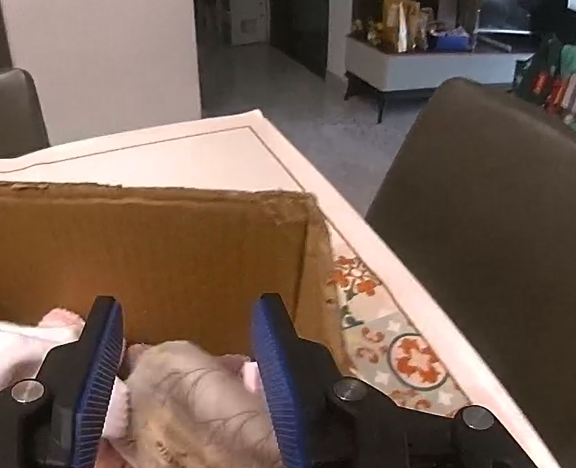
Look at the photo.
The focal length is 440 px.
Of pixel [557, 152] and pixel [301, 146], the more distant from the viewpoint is pixel [301, 146].
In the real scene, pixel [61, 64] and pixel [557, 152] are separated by 1.287 meters, point to point.
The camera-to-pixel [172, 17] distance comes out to 1.195 meters.
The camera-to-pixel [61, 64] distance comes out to 1.127 meters.
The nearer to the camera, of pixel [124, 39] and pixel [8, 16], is pixel [8, 16].
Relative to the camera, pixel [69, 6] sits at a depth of 1.033 meters.
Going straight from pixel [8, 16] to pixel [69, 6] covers 0.188 meters.
